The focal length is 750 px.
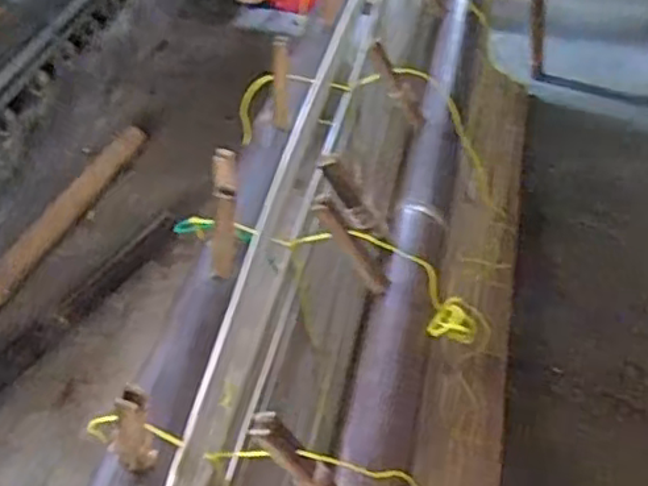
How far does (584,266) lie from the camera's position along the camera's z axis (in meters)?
1.616

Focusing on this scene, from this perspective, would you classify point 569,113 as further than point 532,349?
Yes

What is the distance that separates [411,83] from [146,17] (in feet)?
5.645

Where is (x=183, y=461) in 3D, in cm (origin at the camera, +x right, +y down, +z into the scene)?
(-7.0, 10.9, 37.8)

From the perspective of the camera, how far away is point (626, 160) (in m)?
1.763

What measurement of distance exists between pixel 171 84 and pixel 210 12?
29.8 centimetres

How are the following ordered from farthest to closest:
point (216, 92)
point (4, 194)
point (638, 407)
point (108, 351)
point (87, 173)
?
point (216, 92), point (87, 173), point (4, 194), point (108, 351), point (638, 407)

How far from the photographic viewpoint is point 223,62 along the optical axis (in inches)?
89.58

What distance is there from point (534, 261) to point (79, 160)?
3.739ft

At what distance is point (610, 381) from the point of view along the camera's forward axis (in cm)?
141.3

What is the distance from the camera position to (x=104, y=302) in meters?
1.633

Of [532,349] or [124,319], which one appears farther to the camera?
[124,319]

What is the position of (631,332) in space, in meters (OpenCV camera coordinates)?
(0.622, 0.181, 1.500)

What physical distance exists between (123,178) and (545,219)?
109.4 centimetres

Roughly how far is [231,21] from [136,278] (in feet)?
3.365

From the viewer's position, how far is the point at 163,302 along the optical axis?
5.471ft

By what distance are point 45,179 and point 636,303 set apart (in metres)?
1.383

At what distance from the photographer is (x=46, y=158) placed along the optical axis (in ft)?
6.024

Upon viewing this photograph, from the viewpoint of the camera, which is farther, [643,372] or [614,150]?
[614,150]

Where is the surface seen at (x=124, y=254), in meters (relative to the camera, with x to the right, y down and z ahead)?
(-0.441, 0.026, 1.675)

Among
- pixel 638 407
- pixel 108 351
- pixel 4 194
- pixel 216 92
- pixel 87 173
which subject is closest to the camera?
pixel 638 407

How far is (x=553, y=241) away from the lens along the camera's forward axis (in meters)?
1.654

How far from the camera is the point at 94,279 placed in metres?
1.643
